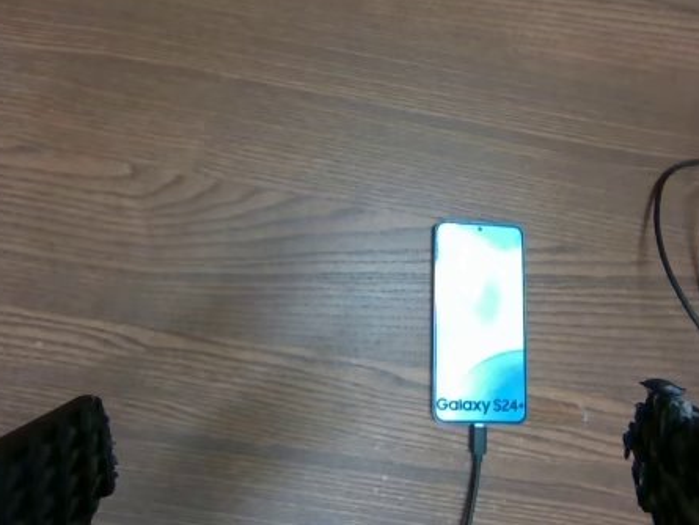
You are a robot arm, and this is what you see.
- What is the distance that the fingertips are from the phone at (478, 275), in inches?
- 13.0 inches.
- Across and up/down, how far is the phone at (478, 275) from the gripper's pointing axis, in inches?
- Right 3.8 inches and down 5.2 inches.
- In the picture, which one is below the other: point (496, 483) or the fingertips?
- Point (496, 483).
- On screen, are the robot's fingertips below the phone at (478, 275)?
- Yes.
